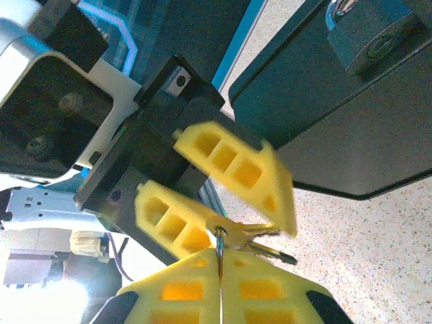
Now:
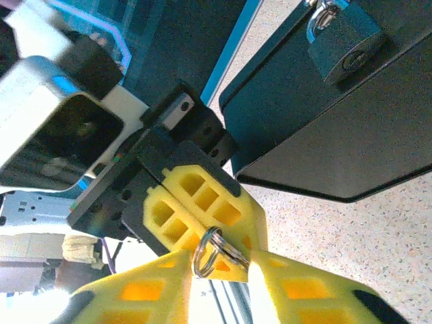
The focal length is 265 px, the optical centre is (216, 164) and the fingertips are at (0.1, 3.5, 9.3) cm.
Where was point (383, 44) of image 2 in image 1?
[415, 28]
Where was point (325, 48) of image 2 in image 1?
[347, 35]
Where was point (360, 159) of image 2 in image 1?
[378, 155]
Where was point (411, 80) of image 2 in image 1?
out of view
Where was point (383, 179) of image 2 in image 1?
[400, 176]
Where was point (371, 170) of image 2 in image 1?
[388, 166]
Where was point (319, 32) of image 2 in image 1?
[339, 17]
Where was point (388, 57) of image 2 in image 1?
[419, 42]
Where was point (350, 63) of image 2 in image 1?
[376, 49]
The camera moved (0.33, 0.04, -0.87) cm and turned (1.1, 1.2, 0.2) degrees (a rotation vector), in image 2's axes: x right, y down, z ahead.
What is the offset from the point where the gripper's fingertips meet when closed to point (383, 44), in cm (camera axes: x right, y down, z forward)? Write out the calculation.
Match in image 1: (415, 28)
Lens distortion: small
Corrected for the turn = (415, 28) rotated by (-1.1, -1.2, -0.2) degrees = (404, 36)
Shift in x = 404 - 383 = 21 px
Pixels from centre = 404 - 216 = 188 px
Depth = (focal length * move right - pixels from centre * move ahead) / shift = (265 * 0.33 - 188 * (-0.87)) / 21 = (87.45 - (-163.56)) / 21 = 251.01 / 21 = 12.0 cm
Right of the camera ~ 7.7 cm
Down from the camera ~ -5.5 cm
Offset = (right, down, depth) - fingertips = (7.7, -5.5, 12.0) - (0.1, 3.5, 9.3) = (7.6, -9.0, 2.7) cm
Between the fingers? no
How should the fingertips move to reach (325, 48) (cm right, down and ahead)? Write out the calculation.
Match in image 1: (347, 35)
Lens distortion: small
Corrected for the turn = (347, 35) rotated by (-1.1, -1.2, -0.2) degrees = (339, 42)
Shift in x = 339 - 325 = 14 px
Pixels from centre = 339 - 216 = 123 px
Depth = (focal length * move right - pixels from centre * move ahead) / shift = (265 * 0.33 - 123 * (-0.87)) / 14 = (87.45 - (-107.01)) / 14 = 194.46 / 14 = 13.9 cm
Right of the camera = (x - centre x) * depth / focal length = (325 - 216) * 13.9 / 265 = 5.7 cm
Down from the camera = (y - centre y) * depth / focal length = (48 - 164) * 13.9 / 265 = -6.1 cm
Offset = (right, down, depth) - fingertips = (5.7, -6.1, 13.9) - (0.1, 3.5, 9.3) = (5.6, -9.6, 4.6) cm
Between the fingers? no
